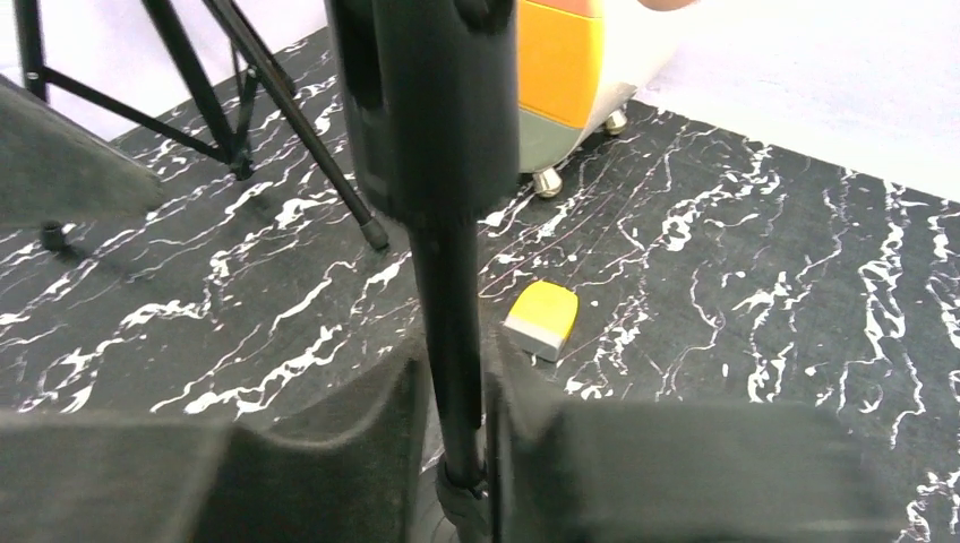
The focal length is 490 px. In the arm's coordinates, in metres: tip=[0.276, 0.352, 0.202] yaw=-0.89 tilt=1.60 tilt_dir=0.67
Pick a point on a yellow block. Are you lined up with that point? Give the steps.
Yellow block: at (542, 320)
Going straight down, the gripper lands at: (482, 515)
Offset right in the picture ≈ 0.046 m
Offset up in the picture ≈ 0.121 m
Picture right, in the arm's axes = (cos(yaw), sin(yaw)) = (cos(-0.89), sin(-0.89)) = (0.629, -0.777)
Picture up, in the arm's axes = (-sin(yaw), cos(yaw)) = (0.777, 0.629)
Move = offset right × picture right + offset up × picture up = 0.046 × (0.629, -0.777) + 0.121 × (0.777, 0.629) = (0.123, 0.040) m
Target = tip + move = (0.276, 0.352) + (0.123, 0.040) = (0.399, 0.392) m
Distance to move = √(0.123² + 0.040²) = 0.129 m
Lined up (within 0.02 m)? 0.129 ≥ 0.02, so no
